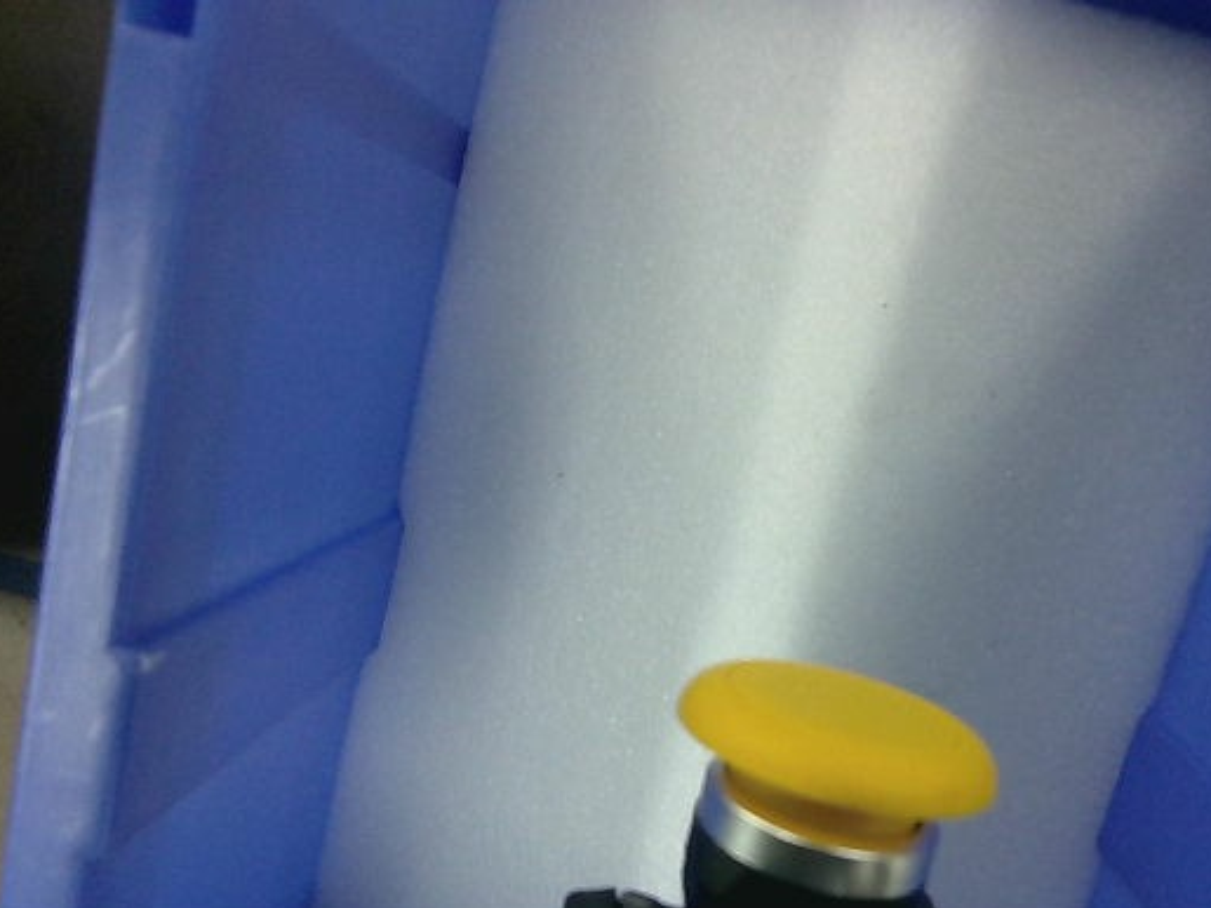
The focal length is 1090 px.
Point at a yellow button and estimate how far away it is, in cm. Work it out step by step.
Location: (840, 758)
Opposite edges: (683, 719), (993, 797)
Apparent size = sqrt((993 - 683)^2 + (797 - 719)^2) = 320 px
Physical size: about 4.2 cm
Distance from the camera = focal length * physical size / apparent size = 1090 * 4.2 / 320 = 14.3 cm
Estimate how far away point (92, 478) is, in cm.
14.2
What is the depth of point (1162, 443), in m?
0.242
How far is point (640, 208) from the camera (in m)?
0.242
